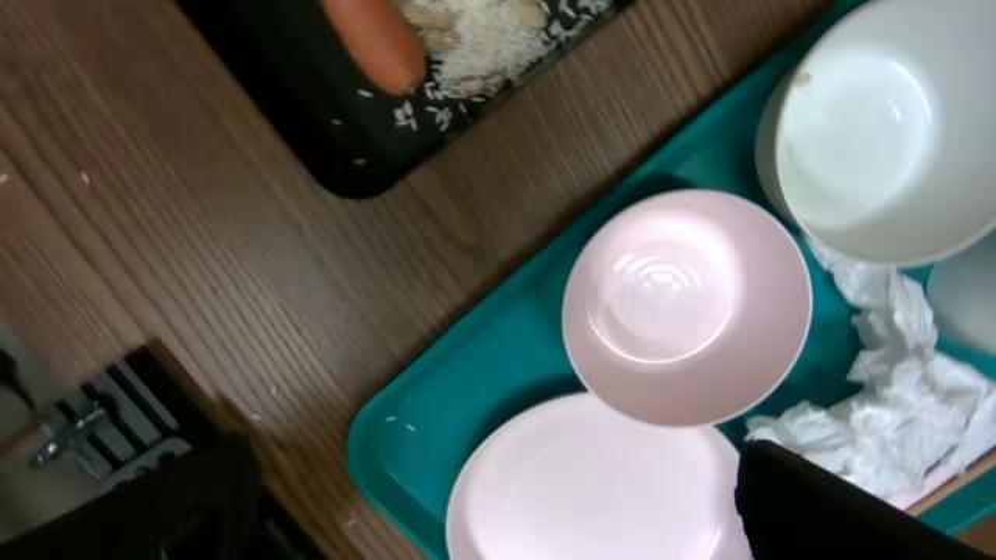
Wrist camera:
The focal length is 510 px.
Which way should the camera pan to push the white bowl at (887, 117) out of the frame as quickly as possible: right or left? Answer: left
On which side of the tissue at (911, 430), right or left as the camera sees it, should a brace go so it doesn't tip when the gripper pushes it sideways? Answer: right
